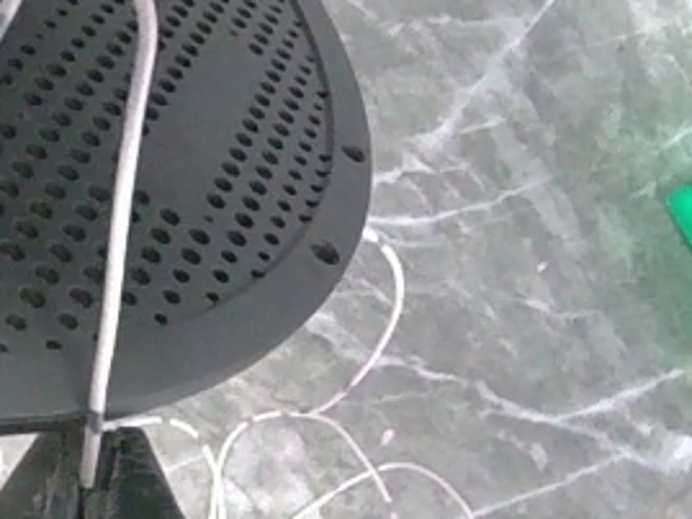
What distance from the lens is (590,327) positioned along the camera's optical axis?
391 mm

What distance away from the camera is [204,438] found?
1.119 feet

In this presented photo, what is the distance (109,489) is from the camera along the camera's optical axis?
11.1cm

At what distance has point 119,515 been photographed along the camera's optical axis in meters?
0.10

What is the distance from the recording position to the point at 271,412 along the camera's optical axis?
349 mm

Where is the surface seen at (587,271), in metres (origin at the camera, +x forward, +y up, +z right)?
(0.389, -0.004, 0.077)

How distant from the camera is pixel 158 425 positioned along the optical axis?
336 mm

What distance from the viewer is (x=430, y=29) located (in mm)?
364

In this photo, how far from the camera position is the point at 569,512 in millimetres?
391

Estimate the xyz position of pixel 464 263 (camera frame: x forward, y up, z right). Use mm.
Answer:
(372, -2, 36)

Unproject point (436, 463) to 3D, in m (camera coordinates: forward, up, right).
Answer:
(0.371, -0.067, 0.027)

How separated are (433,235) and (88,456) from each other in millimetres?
251

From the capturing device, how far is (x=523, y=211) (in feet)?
1.24
